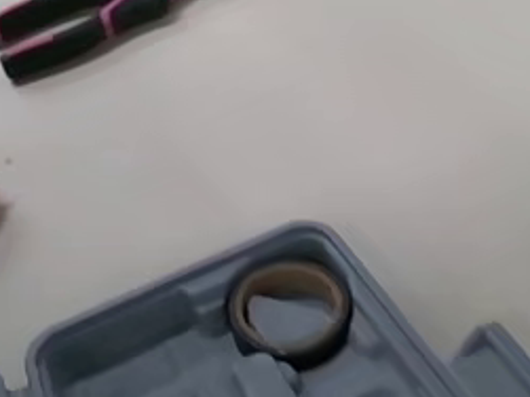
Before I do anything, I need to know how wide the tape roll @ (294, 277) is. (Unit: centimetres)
4.4 cm
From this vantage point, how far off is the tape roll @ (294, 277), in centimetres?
30.1 cm
